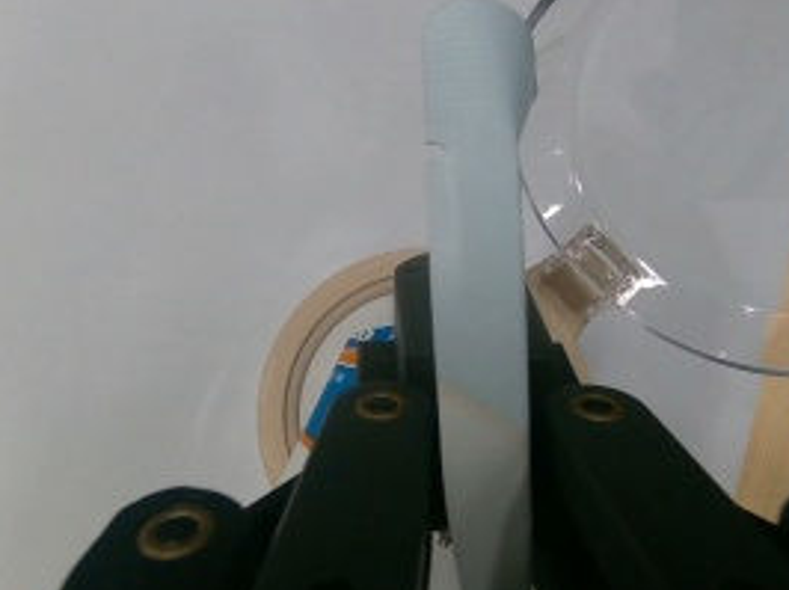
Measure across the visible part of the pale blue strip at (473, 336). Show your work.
Physical size ≈ 1.1 cm
Opposite edges: (434, 336), (526, 336)
Size in the image = 526 - 434 = 92 px
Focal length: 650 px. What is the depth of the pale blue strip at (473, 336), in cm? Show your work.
Depth = focal length · physical size / size in the image = 650 · 1.1 / 92 = 7.8 cm
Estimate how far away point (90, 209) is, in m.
0.249
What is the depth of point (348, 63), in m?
0.264
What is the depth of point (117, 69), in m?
0.258
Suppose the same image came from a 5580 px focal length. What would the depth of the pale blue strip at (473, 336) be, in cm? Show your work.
Depth = focal length · physical size / size in the image = 5580 · 1.1 / 92 = 66.7 cm
